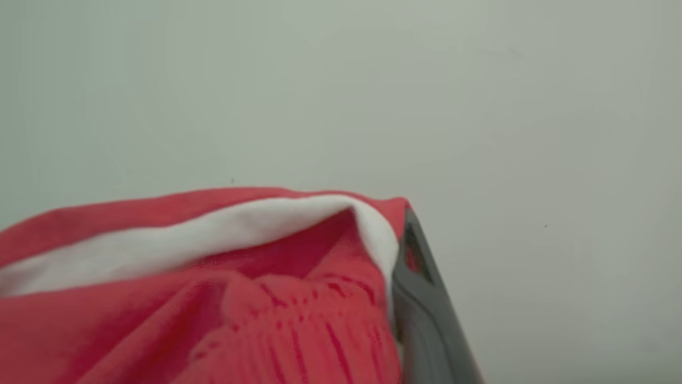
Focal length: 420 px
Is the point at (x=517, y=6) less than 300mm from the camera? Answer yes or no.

No.

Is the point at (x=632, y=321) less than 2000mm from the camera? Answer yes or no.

Yes.

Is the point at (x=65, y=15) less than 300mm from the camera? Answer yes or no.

No.

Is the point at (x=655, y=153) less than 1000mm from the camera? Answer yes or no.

Yes.

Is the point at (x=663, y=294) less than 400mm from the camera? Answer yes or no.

No.

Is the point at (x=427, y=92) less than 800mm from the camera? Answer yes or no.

Yes.

